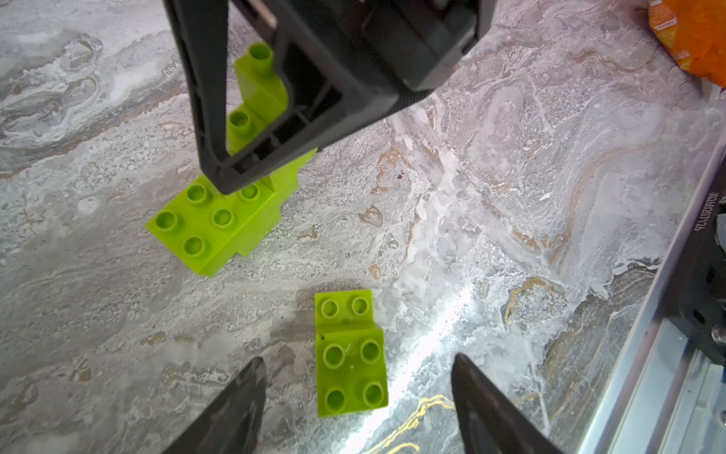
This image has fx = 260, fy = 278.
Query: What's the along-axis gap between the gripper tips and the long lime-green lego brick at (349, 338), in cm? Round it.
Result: 2
